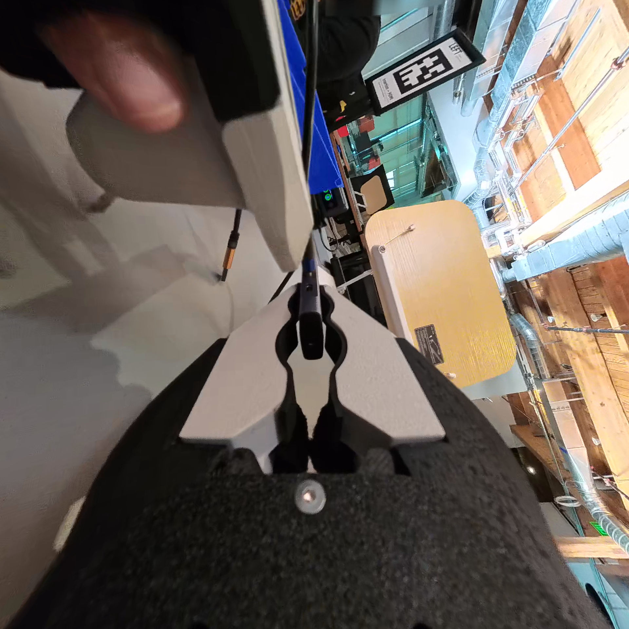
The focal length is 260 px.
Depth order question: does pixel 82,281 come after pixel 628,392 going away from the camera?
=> No
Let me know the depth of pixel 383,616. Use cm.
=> Around 3.7 centimeters
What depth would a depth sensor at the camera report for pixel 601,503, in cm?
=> Around 412.1 centimeters
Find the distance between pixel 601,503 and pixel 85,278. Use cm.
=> Around 677.7 centimeters
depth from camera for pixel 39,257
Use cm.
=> Around 11.3 centimeters
